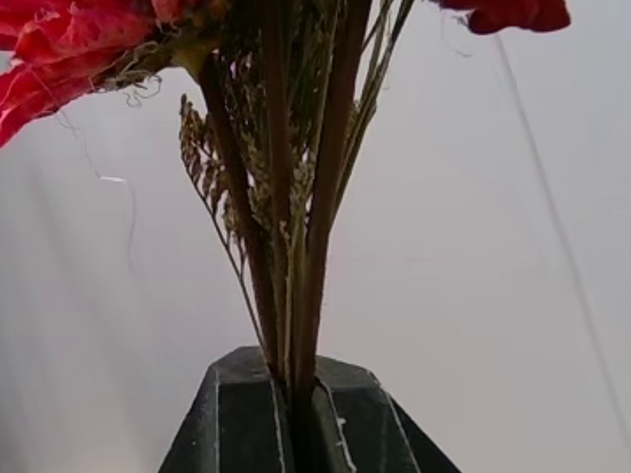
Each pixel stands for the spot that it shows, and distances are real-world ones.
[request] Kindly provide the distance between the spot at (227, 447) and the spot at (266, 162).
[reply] 36mm
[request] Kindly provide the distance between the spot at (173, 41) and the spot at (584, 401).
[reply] 593mm
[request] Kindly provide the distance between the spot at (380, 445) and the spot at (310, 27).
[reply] 49mm
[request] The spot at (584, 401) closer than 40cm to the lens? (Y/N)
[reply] N
